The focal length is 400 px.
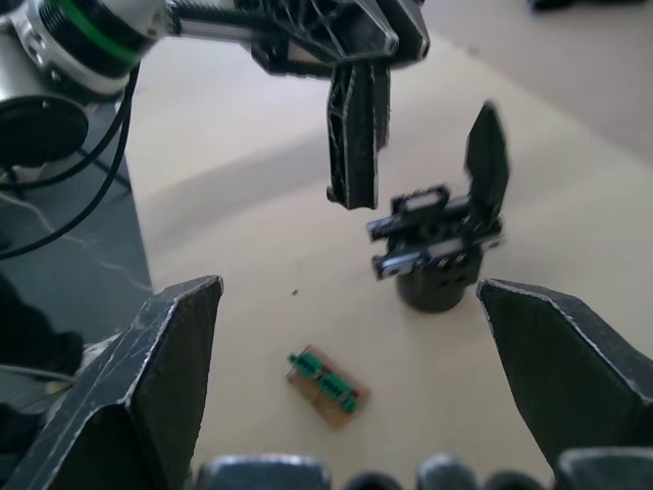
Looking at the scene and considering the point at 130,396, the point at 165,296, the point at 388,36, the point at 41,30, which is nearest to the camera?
the point at 130,396

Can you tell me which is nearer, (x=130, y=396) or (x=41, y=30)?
(x=130, y=396)

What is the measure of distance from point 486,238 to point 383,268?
61mm

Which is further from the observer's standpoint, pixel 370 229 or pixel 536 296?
pixel 370 229

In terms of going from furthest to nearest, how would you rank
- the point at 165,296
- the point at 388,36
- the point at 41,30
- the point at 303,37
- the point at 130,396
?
1. the point at 41,30
2. the point at 303,37
3. the point at 388,36
4. the point at 165,296
5. the point at 130,396

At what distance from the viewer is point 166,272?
0.33m

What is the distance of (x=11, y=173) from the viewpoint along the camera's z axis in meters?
0.27

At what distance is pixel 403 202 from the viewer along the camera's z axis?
0.815ft

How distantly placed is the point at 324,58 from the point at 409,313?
0.18 m

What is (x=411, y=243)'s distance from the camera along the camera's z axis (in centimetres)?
24.2

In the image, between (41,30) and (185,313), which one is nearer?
(185,313)

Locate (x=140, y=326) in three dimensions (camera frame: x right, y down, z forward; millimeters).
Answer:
(-33, 14, 70)

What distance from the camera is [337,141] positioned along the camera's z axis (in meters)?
0.15

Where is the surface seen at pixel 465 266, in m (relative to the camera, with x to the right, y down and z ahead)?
(0.077, 0.012, 0.228)

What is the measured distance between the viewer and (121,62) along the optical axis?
24.5 cm

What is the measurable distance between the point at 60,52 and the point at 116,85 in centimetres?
3.5

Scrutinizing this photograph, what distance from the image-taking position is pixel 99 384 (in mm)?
60

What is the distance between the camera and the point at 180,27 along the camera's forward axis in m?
0.16

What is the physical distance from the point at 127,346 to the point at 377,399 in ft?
0.65

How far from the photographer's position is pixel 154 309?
73 mm

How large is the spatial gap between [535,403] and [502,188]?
0.15 meters

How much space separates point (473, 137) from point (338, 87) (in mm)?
97

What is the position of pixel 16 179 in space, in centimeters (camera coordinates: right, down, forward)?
(-22.4, -4.8, 28.1)
